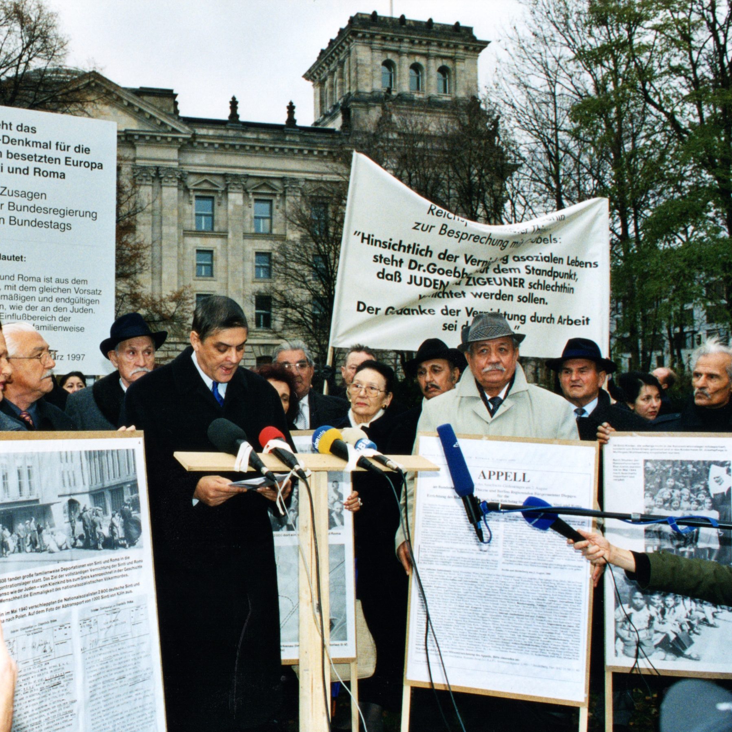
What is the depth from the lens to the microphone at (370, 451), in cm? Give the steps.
Edges: (347, 427), (397, 472)
Real span across the line of sight ≈ 22.9 cm
Span in the image = √((397 − 347)² + (472 − 427)²) = 67 px
Focal length ≈ 770 px
Depth = focal length × real span / span in the image = 770 × 22.9 / 67 = 263.2 cm
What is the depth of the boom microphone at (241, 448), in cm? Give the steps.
Edges: (212, 421), (274, 485)
Real span across the line of sight ≈ 30.6 cm
Span in the image = √((274 − 212)² + (485 − 421)²) = 89 px
Depth = focal length × real span / span in the image = 770 × 30.6 / 89 = 264.7 cm
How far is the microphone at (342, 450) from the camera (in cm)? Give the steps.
Edges: (312, 445), (382, 470)
Real span across the line of sight ≈ 25.5 cm
Span in the image = √((382 − 312)² + (470 − 445)²) = 74 px
Depth = focal length × real span / span in the image = 770 × 25.5 / 74 = 265.3 cm
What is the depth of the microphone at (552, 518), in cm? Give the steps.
Edges: (529, 496), (576, 542)
Real span across the line of sight ≈ 27.1 cm
Span in the image = √((576 − 529)² + (542 − 496)²) = 66 px
Depth = focal length × real span / span in the image = 770 × 27.1 / 66 = 316.2 cm
